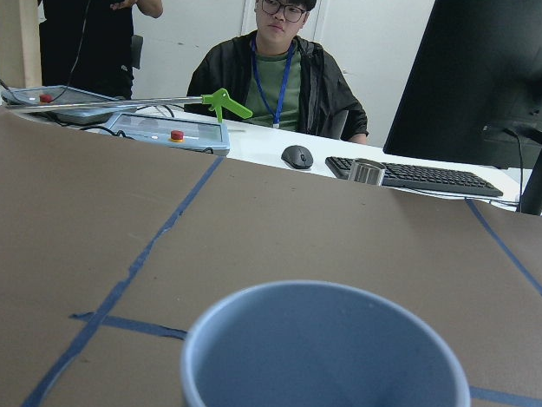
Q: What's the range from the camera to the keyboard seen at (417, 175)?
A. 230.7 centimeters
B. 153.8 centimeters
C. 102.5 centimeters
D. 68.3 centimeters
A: C
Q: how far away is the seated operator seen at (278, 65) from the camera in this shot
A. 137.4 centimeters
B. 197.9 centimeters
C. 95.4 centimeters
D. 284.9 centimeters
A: A
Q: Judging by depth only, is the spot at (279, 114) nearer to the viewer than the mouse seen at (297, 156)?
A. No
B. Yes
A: A
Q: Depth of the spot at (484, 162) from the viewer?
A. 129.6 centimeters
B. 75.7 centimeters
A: B
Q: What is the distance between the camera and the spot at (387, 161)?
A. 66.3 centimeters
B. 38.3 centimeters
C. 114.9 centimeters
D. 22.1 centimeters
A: C
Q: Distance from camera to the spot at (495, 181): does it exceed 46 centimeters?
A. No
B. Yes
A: B
